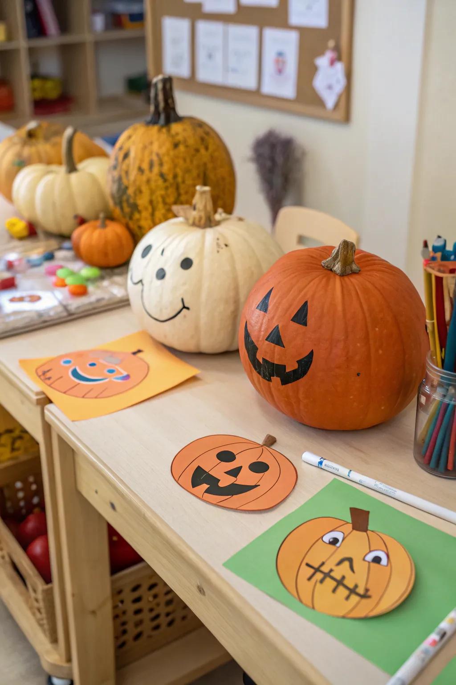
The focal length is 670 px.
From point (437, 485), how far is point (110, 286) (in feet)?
2.57

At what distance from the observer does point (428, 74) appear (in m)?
2.47

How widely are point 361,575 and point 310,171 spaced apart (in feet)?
8.90

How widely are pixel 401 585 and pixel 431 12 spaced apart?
7.55ft

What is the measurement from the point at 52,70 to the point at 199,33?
1.36 meters

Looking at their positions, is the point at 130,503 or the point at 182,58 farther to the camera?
the point at 182,58

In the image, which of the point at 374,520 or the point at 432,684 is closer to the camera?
the point at 432,684

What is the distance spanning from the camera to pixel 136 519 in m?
0.82

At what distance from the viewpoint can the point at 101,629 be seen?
3.85ft

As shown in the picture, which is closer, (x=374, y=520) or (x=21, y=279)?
(x=374, y=520)

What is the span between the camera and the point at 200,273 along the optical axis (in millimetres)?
1025

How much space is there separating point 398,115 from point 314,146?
54 cm

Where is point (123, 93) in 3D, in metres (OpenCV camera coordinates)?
(-0.74, -1.76, 4.73)

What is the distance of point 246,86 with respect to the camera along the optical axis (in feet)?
10.9

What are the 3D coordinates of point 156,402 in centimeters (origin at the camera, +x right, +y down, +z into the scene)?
(-10, 9, 96)

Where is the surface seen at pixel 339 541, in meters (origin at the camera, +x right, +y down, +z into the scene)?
(0.12, 0.21, 0.69)

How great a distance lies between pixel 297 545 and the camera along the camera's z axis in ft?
2.27

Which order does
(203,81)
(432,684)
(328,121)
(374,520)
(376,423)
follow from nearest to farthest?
(432,684) < (374,520) < (376,423) < (328,121) < (203,81)

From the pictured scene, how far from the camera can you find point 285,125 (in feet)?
10.5

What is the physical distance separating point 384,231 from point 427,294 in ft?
7.08

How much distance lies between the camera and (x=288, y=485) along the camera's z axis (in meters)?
0.78

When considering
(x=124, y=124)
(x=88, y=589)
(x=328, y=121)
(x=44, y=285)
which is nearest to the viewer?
(x=88, y=589)

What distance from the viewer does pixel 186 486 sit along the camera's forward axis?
78cm
